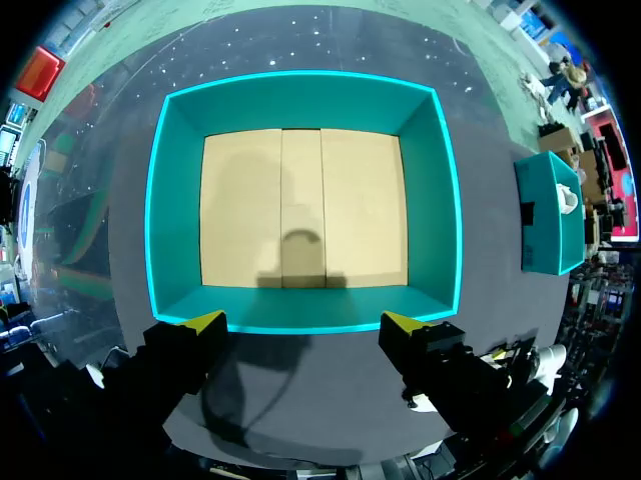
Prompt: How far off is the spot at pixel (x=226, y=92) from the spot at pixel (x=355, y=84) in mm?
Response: Approximately 168 millimetres.

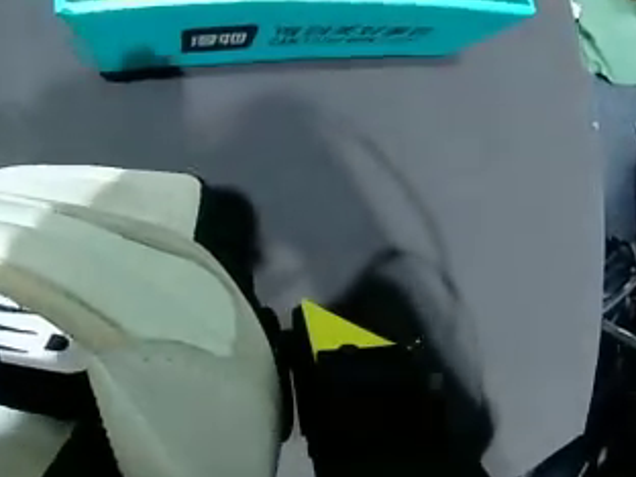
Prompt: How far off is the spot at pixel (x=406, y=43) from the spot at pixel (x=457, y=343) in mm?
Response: Approximately 329 millimetres.

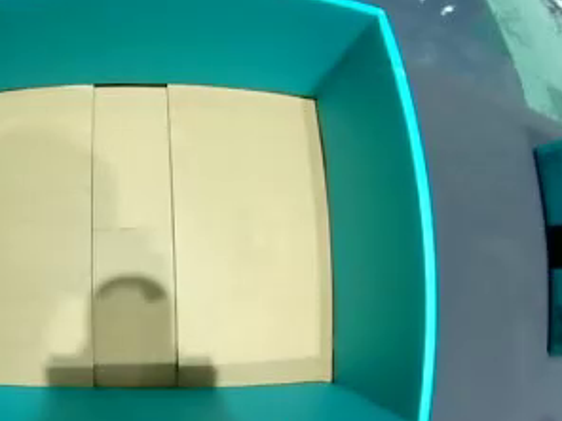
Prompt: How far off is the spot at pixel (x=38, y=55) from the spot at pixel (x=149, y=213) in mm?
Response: Approximately 164 millimetres.

